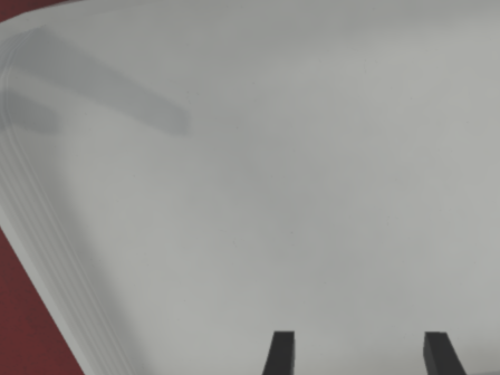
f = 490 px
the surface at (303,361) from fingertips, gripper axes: Left 2.0 centimeters / down 7.7 centimeters / forward 6.9 centimeters
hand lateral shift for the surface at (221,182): Left 5.2 centimeters
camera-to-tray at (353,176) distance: 19.2 centimeters
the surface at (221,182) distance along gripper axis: 6.4 centimeters
